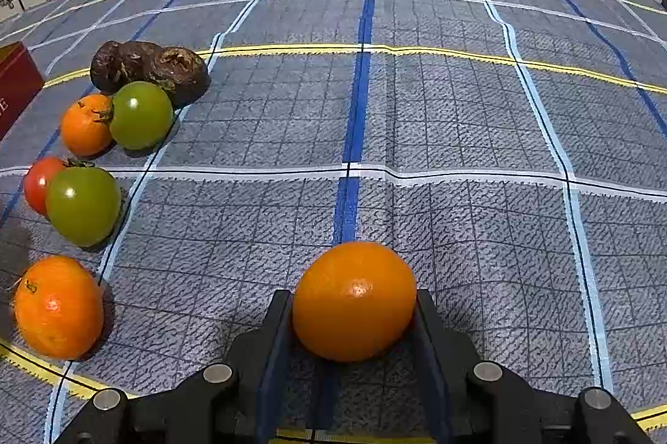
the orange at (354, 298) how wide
3.4 centimetres
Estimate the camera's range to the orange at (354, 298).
9.9 centimetres
